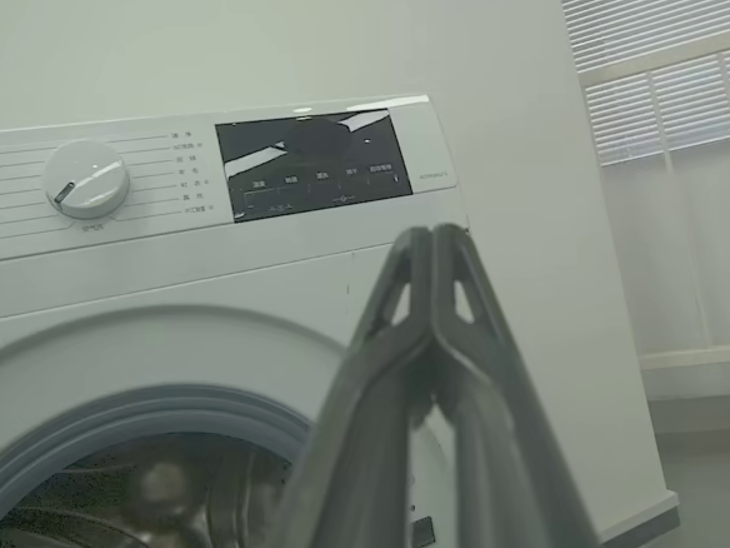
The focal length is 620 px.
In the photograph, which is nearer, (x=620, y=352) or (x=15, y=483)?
(x=15, y=483)

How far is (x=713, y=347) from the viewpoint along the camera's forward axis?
5.816 feet

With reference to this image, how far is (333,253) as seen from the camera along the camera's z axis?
1.685ft

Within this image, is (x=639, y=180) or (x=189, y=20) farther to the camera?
(x=639, y=180)

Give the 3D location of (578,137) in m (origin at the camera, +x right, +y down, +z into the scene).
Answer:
(0.453, -0.291, 1.246)

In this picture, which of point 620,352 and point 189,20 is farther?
point 620,352

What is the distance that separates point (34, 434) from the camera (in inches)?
18.27

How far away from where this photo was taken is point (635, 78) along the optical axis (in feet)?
5.645

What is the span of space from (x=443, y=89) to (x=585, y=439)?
764 millimetres

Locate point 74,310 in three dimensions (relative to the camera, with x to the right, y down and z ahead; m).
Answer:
(-0.202, 0.025, 0.459)

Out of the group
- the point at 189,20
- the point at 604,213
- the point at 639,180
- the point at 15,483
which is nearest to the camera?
the point at 15,483

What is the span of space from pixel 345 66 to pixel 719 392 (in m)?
1.516

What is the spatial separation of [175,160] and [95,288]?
0.113m

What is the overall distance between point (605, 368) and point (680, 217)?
0.758 m

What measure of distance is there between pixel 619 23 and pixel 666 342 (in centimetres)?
99.3

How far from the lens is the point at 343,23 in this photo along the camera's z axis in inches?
42.81

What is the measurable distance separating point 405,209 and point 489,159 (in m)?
0.701

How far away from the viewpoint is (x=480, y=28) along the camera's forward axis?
3.866 ft

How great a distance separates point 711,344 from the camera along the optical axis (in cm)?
177.9

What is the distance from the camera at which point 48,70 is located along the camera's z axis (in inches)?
37.06

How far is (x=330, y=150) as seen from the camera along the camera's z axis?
20.94 inches

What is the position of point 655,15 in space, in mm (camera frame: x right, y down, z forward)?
(851, -758, 1645)

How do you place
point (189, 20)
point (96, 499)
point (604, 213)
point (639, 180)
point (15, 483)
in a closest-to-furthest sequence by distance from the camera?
point (15, 483), point (96, 499), point (189, 20), point (604, 213), point (639, 180)
